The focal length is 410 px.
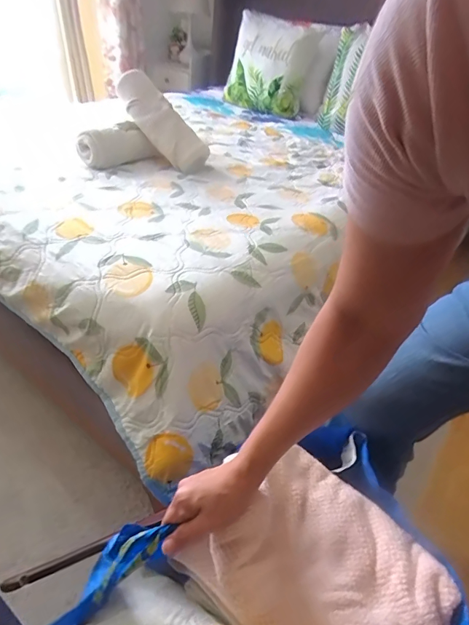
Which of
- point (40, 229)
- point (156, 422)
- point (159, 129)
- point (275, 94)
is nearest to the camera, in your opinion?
point (156, 422)

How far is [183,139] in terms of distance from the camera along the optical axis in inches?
44.71

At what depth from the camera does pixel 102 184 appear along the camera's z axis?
1055 millimetres

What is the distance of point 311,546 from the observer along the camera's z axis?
0.50 m

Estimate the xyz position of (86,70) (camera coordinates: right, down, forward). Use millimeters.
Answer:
(-581, -949, 1627)

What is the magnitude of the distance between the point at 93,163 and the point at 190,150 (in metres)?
0.27

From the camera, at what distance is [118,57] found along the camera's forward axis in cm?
204.4

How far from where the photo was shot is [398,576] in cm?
46.8

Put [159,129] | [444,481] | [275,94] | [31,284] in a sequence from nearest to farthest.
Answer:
1. [31,284]
2. [444,481]
3. [159,129]
4. [275,94]

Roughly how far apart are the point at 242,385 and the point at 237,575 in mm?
343

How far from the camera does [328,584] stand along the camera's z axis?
463 mm

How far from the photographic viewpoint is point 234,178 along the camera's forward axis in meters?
1.17

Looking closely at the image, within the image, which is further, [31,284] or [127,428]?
[31,284]

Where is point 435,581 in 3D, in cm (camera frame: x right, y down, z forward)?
(23.0, 30.9, 45.9)

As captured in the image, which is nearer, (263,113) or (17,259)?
(17,259)

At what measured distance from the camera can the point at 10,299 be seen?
81.0cm

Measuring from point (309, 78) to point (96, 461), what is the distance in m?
1.65

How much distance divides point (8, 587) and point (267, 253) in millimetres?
671

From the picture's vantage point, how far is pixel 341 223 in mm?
972

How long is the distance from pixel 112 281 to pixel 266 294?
0.28m

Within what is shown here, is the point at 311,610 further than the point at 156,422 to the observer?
No

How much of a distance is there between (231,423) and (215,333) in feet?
0.56

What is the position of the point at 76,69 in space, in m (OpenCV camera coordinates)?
(-0.602, -0.923, 1.578)
